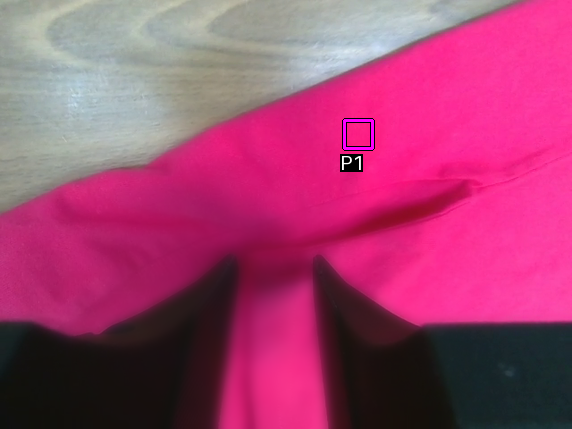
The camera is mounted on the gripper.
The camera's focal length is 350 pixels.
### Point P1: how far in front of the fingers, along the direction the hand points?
Approx. 47 mm

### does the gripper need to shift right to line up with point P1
Yes

